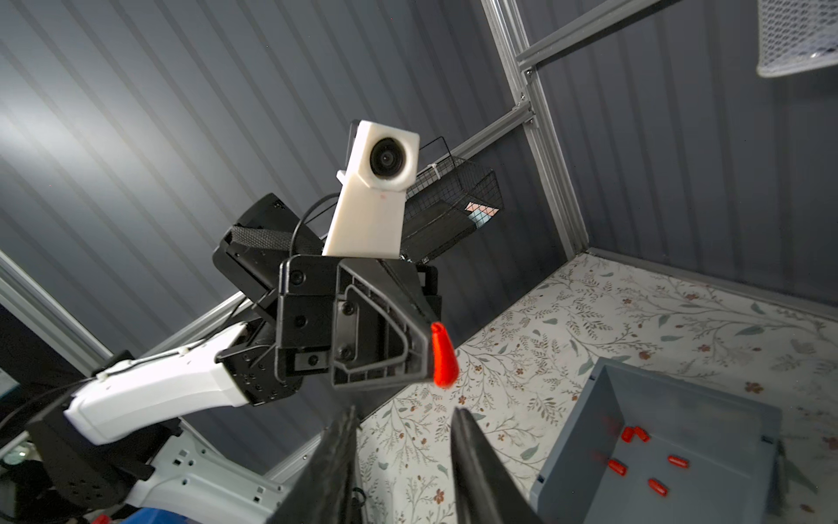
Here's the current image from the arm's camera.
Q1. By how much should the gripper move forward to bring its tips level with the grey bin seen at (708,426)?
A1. about 0.153 meters

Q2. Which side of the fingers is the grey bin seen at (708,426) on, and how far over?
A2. right by 0.334 meters

